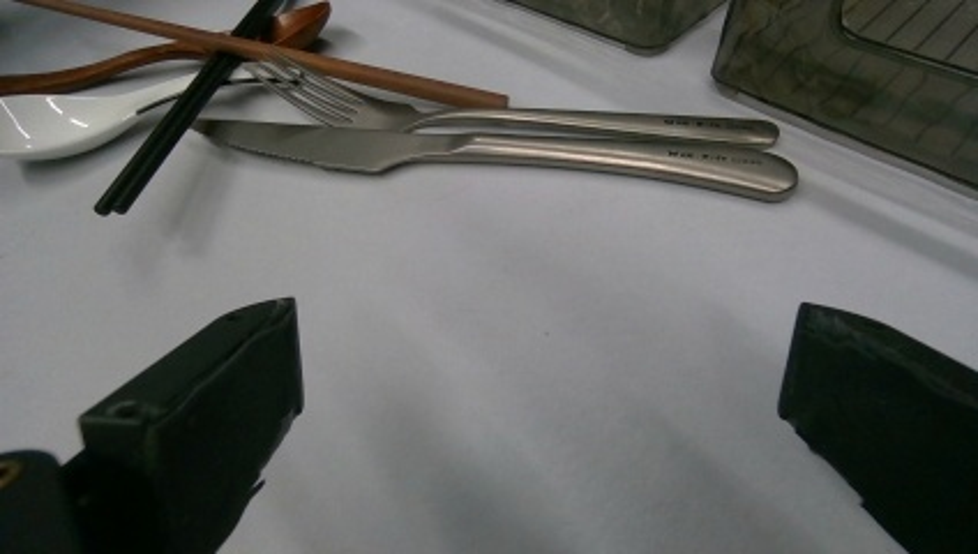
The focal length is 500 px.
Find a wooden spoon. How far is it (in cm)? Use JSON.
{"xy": [296, 26], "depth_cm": 22.5}
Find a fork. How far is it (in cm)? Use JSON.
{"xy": [330, 102], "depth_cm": 20.7}
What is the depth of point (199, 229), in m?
0.18
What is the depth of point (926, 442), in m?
0.06
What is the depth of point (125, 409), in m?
0.05
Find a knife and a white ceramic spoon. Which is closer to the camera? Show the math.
Knife: pixel (732, 169), depth: about 15.6 cm
White ceramic spoon: pixel (56, 125), depth: about 20.8 cm
Depths: 15.6 < 20.8
Closer: knife
